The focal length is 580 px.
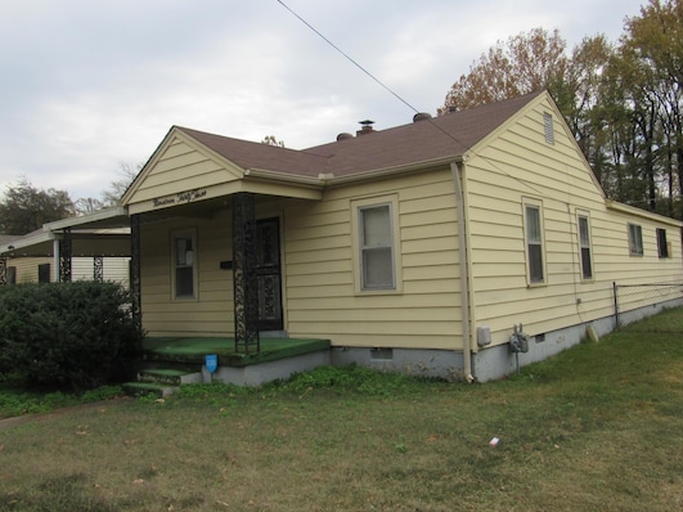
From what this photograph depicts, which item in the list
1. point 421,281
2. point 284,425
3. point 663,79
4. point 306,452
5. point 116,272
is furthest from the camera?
point 663,79

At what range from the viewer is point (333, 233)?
8.93m

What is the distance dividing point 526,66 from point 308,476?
31.8 meters

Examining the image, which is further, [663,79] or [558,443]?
[663,79]

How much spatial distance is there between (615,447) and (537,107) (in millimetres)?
7076

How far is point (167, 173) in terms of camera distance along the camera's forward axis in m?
9.24

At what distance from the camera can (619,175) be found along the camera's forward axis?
34202 mm

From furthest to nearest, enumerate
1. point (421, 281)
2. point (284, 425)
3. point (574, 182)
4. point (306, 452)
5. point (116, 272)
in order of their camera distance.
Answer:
point (116, 272), point (574, 182), point (421, 281), point (284, 425), point (306, 452)

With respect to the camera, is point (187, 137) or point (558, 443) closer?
point (558, 443)

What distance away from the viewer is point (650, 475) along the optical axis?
4110mm

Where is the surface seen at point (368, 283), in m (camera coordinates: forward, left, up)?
(8.60, -0.41, -0.41)

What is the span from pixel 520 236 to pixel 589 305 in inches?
142

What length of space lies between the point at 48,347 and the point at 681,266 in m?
20.0

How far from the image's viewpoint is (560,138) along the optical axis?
11209mm

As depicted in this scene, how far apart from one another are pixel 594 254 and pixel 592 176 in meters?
1.76

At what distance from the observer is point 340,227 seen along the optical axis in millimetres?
8856

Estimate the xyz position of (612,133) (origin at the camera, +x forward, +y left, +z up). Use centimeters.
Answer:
(3398, -1637, 741)

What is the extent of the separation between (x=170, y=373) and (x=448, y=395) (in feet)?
13.0

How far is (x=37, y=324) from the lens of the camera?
813cm

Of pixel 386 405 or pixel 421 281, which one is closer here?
pixel 386 405

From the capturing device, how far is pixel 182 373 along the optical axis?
8.30m

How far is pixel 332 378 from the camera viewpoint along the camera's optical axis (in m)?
7.98

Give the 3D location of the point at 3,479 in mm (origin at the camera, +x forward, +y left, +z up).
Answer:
(4430, 2513, -1657)
